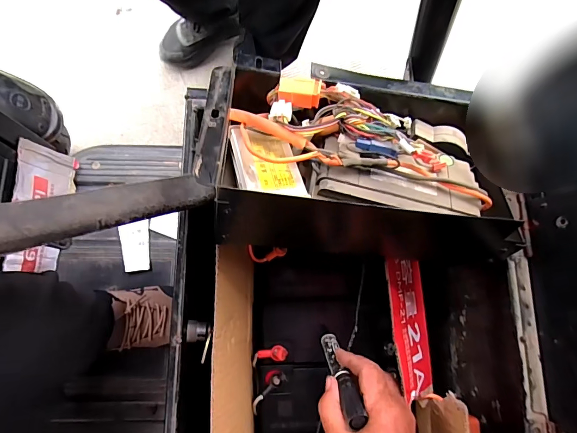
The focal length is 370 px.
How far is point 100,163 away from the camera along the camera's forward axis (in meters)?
0.702

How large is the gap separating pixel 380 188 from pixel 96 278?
21.17 inches

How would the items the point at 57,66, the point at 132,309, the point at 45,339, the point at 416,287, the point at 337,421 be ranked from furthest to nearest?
the point at 57,66 → the point at 132,309 → the point at 416,287 → the point at 337,421 → the point at 45,339

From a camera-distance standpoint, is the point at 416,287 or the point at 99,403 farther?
the point at 99,403

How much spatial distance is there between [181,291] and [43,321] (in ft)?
0.351

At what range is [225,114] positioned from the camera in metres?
0.292

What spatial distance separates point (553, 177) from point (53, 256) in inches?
28.06

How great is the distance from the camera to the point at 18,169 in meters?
0.585

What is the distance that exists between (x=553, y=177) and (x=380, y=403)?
256 mm

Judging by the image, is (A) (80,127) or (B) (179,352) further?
(A) (80,127)

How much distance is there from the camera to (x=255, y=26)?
2.479 ft

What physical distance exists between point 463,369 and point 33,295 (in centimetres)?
45.5

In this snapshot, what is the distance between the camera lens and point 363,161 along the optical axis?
310 millimetres

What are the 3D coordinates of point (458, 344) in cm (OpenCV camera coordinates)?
(20.9, 15.7, 45.2)

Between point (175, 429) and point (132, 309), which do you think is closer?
point (175, 429)

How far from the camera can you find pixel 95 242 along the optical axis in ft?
2.133

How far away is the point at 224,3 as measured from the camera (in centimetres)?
83.2

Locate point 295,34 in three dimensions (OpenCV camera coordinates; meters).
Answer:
(0.014, -0.380, 0.768)

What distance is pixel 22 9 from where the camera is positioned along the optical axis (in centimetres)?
95.6

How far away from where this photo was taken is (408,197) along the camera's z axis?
31.8 centimetres

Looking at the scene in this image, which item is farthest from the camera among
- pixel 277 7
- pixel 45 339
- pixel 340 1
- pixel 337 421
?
pixel 340 1

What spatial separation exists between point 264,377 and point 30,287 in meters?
0.267

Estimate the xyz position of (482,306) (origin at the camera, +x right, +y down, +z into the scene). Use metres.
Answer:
(0.222, 0.103, 0.421)
